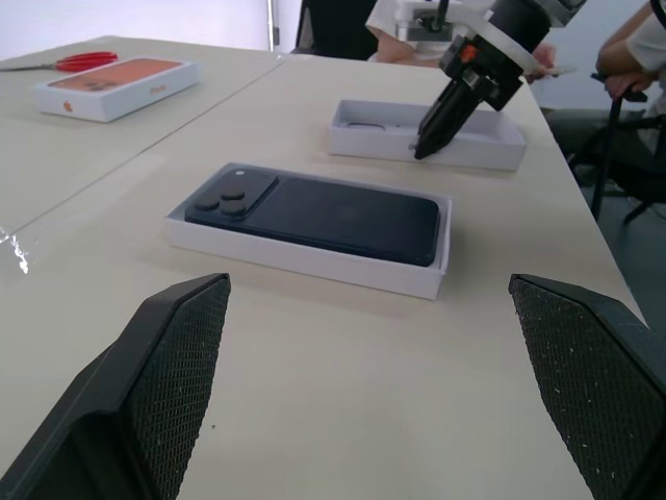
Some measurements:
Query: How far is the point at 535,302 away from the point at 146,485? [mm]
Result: 81 mm
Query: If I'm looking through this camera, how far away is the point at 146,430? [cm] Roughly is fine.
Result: 6 cm
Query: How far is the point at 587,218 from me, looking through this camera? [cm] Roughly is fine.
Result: 32 cm
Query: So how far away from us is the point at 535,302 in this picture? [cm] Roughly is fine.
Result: 9 cm
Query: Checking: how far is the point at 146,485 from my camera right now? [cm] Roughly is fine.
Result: 6 cm
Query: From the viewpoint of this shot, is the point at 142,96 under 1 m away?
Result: yes
